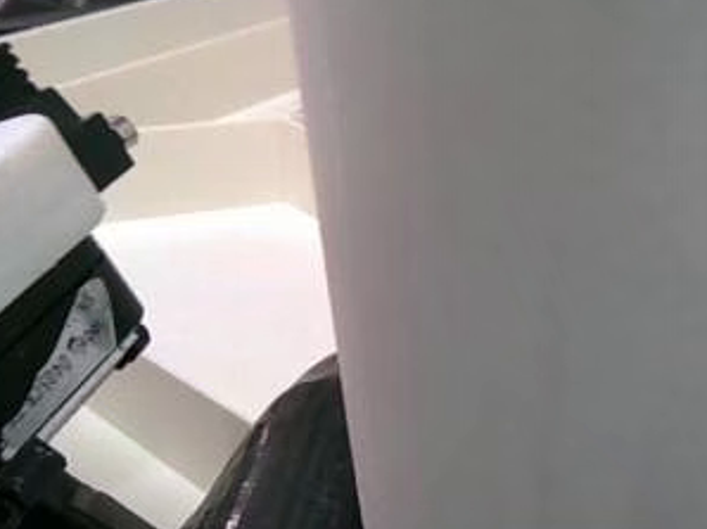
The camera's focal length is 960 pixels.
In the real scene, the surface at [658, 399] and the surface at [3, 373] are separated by 8.2 centimeters, point to point.
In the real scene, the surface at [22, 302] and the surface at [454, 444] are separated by 7.0 centimeters, point to point.
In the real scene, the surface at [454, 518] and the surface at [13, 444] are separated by 7.7 centimeters, point to point.
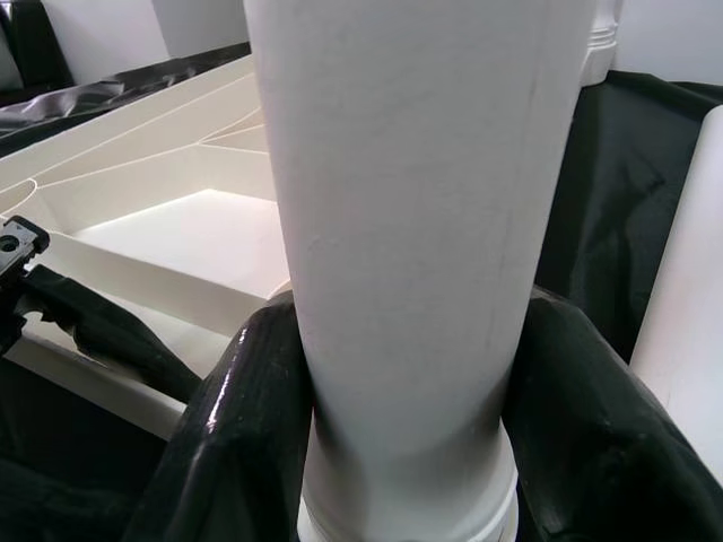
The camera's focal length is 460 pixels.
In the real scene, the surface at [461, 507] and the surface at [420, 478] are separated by 1.3 centimeters, point to point.
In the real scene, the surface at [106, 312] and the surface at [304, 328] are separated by 14.2 centimeters, point to point.
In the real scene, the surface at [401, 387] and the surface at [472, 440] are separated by 1.8 centimeters, point to point.
